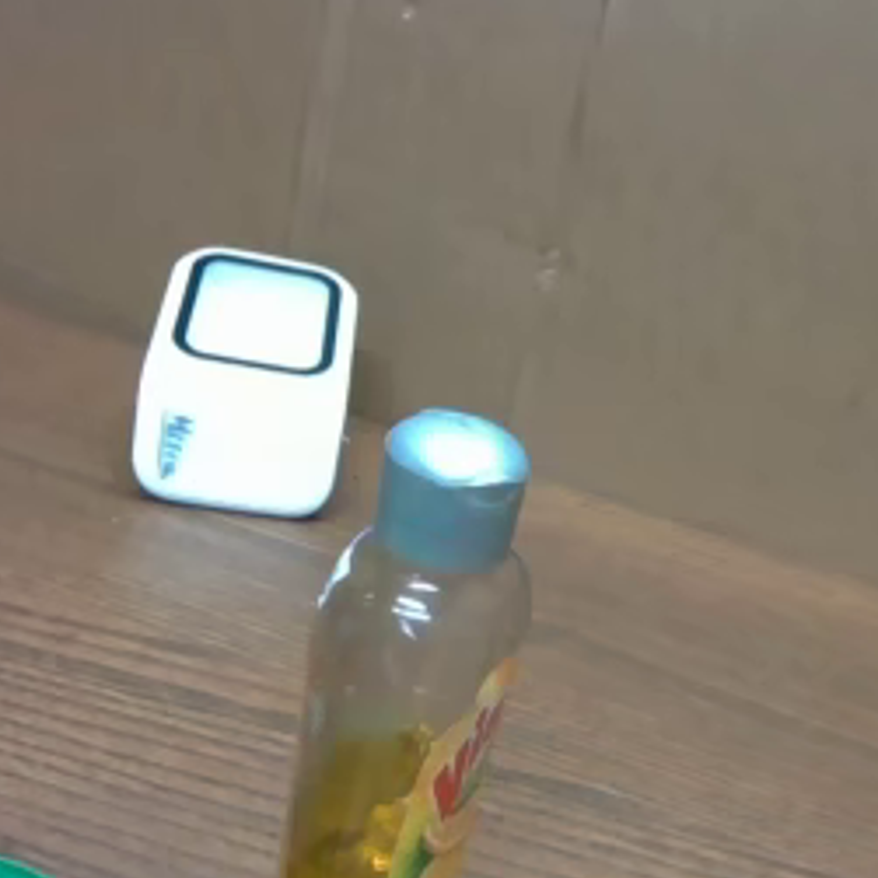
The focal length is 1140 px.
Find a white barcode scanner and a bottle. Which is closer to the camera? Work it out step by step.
White barcode scanner: pixel (246, 372), depth ~ 51.0 cm
Bottle: pixel (425, 599), depth ~ 23.9 cm
Comparison: 23.9 < 51.0
Answer: bottle
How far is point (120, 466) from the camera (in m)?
0.535
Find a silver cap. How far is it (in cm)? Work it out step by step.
Pixel: (456, 463)
Edges: (442, 566), (462, 414)
Apparent size = sqrt((462 - 442)**2 + (566 - 414)**2) = 153 px
Actual size ~ 3.3 cm
Distance from the camera = focal length * actual size / apparent size = 1140 * 3.3 / 153 = 24.6 cm
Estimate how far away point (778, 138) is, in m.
0.562
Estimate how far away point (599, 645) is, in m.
0.500
